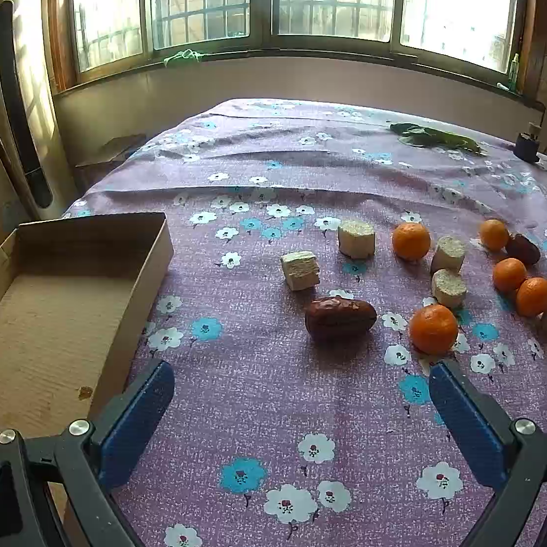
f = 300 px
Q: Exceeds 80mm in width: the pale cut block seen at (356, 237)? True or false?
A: False
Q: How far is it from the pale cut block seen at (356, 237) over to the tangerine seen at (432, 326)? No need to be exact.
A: About 4in
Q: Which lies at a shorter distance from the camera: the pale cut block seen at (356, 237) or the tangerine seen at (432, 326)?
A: The tangerine
